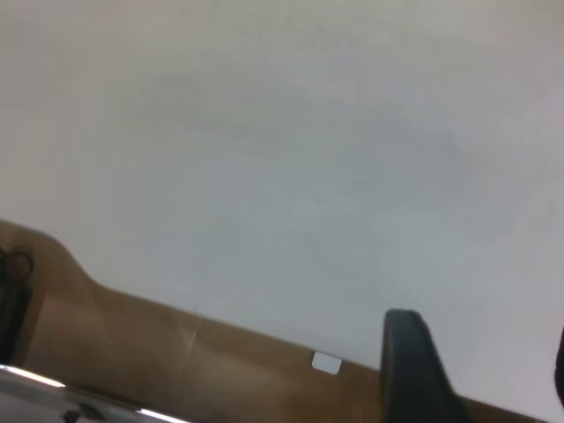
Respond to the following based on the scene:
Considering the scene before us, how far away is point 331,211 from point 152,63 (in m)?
0.19

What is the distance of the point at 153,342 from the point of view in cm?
144.5

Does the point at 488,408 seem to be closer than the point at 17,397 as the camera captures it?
Yes

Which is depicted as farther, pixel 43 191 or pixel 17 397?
pixel 17 397

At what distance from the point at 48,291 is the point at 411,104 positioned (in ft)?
4.20

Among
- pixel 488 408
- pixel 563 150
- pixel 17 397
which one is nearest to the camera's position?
pixel 488 408

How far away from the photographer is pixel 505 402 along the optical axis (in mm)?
392

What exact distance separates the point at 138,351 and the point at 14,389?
0.67 meters

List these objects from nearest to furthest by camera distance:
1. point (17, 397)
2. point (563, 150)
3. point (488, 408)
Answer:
point (488, 408) → point (563, 150) → point (17, 397)

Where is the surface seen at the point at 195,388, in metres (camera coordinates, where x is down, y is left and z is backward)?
(0.456, 0.217, -1.427)

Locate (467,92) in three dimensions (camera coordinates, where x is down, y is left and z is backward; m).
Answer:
(-0.104, -0.160, -0.454)

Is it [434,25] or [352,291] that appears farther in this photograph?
[434,25]

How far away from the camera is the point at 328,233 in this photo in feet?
1.38

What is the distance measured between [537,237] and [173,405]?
1.20 meters

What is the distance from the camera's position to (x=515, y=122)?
17.68 inches

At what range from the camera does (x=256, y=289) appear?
406 mm

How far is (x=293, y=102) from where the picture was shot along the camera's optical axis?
44.5 centimetres

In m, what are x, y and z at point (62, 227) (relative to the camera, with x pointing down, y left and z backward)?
(0.009, 0.163, -0.410)

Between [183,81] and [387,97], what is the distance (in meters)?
0.17

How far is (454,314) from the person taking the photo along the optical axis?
0.41m

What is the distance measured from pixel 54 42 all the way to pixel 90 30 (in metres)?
0.03

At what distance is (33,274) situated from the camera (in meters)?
1.47

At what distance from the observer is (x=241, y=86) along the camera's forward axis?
17.57 inches
